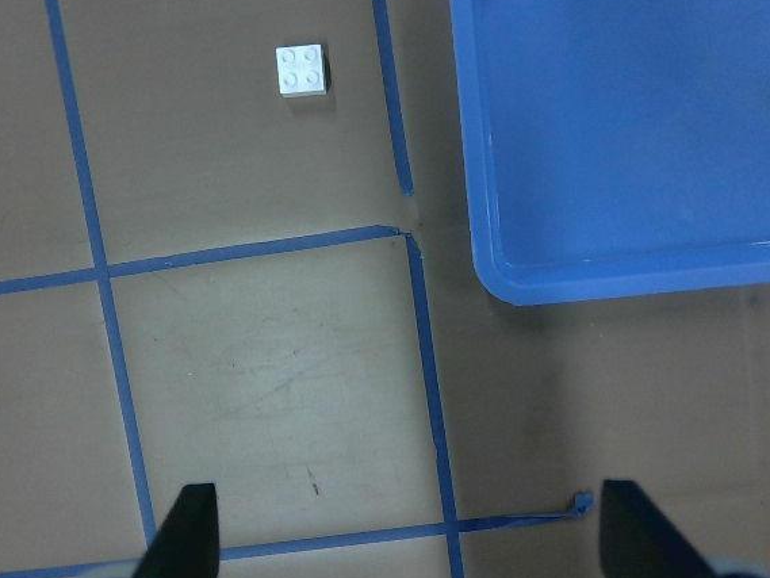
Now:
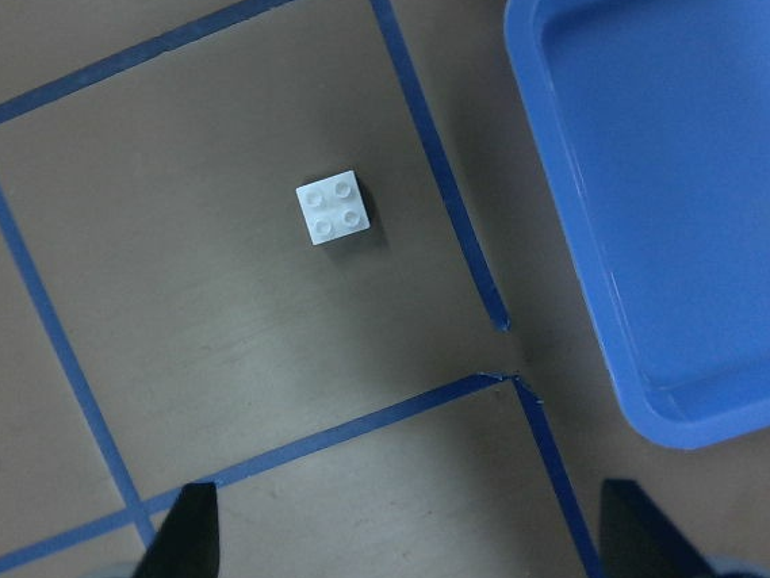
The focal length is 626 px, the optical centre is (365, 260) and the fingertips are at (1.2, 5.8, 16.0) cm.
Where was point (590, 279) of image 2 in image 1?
[473, 174]
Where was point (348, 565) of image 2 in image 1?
[250, 350]
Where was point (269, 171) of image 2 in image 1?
[259, 31]
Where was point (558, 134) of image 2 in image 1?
[474, 67]
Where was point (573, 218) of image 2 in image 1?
[471, 131]
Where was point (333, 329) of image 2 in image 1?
[281, 165]
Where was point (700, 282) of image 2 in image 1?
[555, 194]
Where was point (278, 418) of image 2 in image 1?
[224, 225]
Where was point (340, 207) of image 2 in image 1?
[305, 69]
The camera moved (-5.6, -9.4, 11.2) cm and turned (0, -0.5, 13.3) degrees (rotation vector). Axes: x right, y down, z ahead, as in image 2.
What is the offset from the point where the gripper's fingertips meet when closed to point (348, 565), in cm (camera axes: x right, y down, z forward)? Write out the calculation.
In image 1: (250, 350)
Lens distortion: small
Without the rotation = (250, 350) rotated by (0, 0.5, -13.3) degrees = (279, 373)
Disparity in y = 373 - 565 = -192 px
Pixels from centre = 373 - 260 = 113 px
Depth = (focal length × move down - pixels from centre × move ahead) / disparity = (626 × (-9.4) - 113 × 11.2) / (-192) = (-5884.4 - 1265.6) / (-192) = -7150 / (-192) = 37.2 cm
Right of the camera = (x - centre x) × depth / focal length = (348 - 365) × 37.2 / 626 = -1.0 cm
Down from the camera = (y - centre y) × depth / focal length = (565 - 260) × 37.2 / 626 = 18.1 cm
From the fingertips = (right, down, depth) - fingertips = (-1.0, 18.1, 37.2) - (1.2, 5.8, 16.0) = (-2.2, 12.3, 21.2) cm
Between the fingers? no
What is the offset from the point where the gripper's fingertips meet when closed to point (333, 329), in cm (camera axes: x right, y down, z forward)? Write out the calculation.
In image 1: (281, 165)
Lens distortion: small
Without the rotation = (281, 165) rotated by (0, 0.5, -13.3) degrees = (267, 186)
Disparity in y = 186 - 329 = -143 px
Pixels from centre = 186 - 260 = -74 px
Depth = (focal length × move down - pixels from centre × move ahead) / disparity = (626 × (-9.4) - (-74) × 11.2) / (-143) = (-5884.4 - (-828.8)) / (-143) = -5055.6 / (-143) = 35.4 cm
Right of the camera = (x - centre x) × depth / focal length = (333 - 365) × 35.4 / 626 = -1.8 cm
Down from the camera = (y - centre y) × depth / focal length = (329 - 260) × 35.4 / 626 = 3.9 cm
From the fingertips = (right, down, depth) - fingertips = (-1.8, 3.9, 35.4) - (1.2, 5.8, 16.0) = (-3.0, -1.9, 19.4) cm
Between the fingers? no
